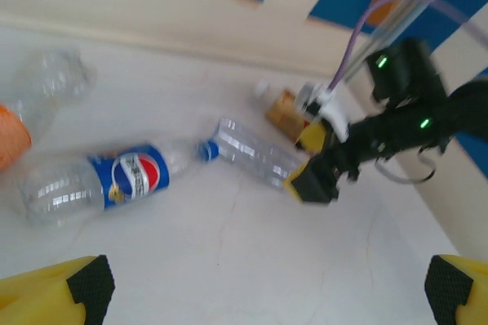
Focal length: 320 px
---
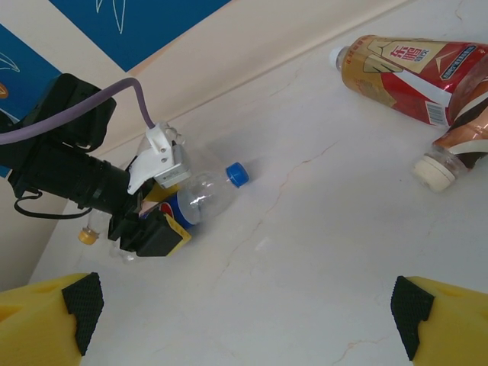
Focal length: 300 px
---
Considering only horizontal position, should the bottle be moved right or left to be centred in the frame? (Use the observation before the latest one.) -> right
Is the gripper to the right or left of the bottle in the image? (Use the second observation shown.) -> left
